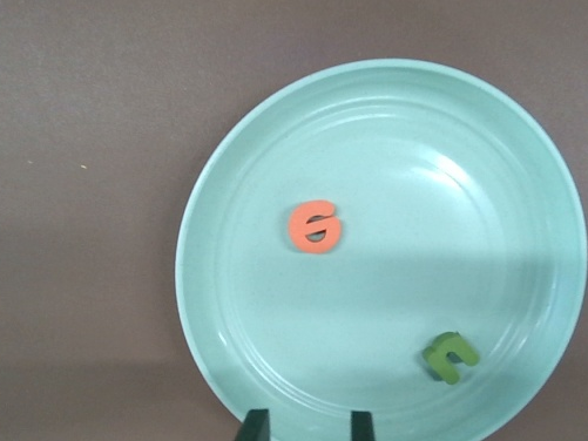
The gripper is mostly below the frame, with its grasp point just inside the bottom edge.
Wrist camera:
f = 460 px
required lateral move for the pale mint-green plate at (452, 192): right
the pale mint-green plate forward distance from tips along the tool axis (centimetres): 7.7
